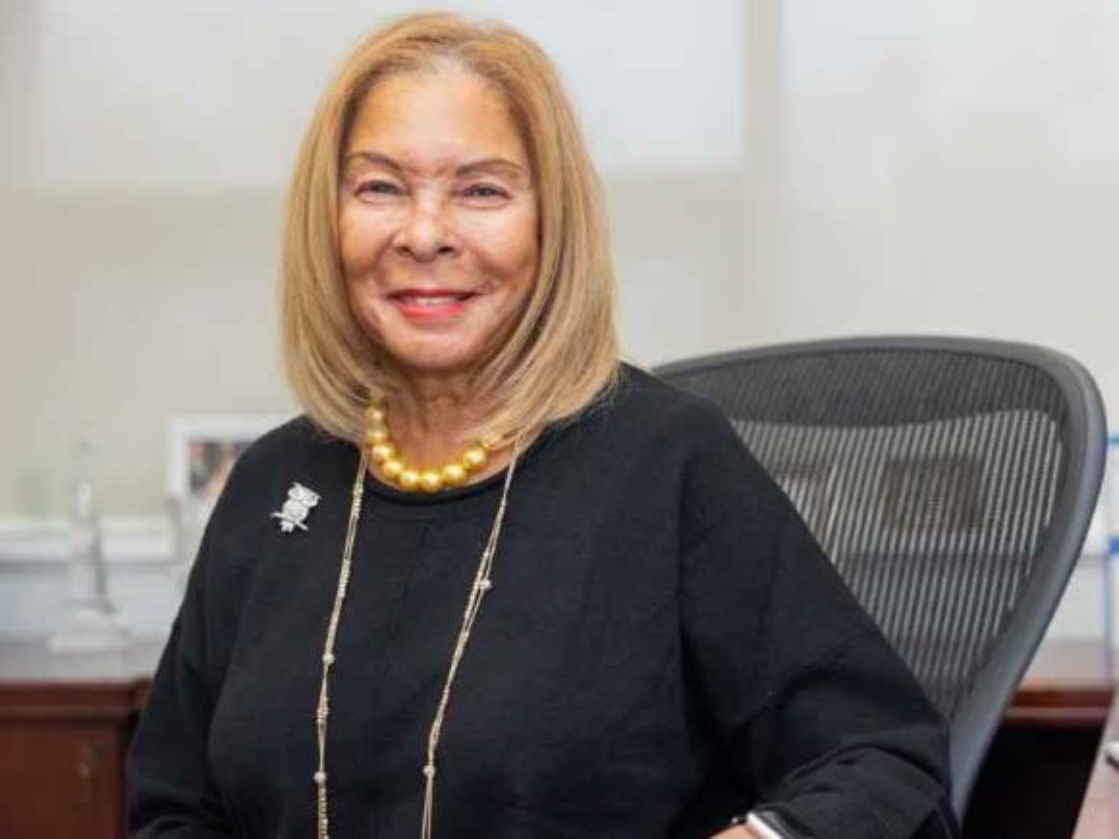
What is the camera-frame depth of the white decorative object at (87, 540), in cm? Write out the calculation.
Opposite edges: (87, 442), (87, 654)
Actual size parallel to the image plane ~ 30.3 cm
Size in the image = 654 - 442 = 212 px
Focal length ~ 2090 px
Depth = focal length * actual size / size in the image = 2090 * 30.3 / 212 = 298.7 cm
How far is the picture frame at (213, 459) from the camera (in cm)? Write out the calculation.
Opposite edges: (170, 421), (286, 420)
Actual size parallel to the image plane ~ 17.1 cm
Size in the image = sqrt((286 - 170)**2 + (421 - 420)**2) = 116 px
Depth = focal length * actual size / size in the image = 2090 * 17.1 / 116 = 308.1 cm
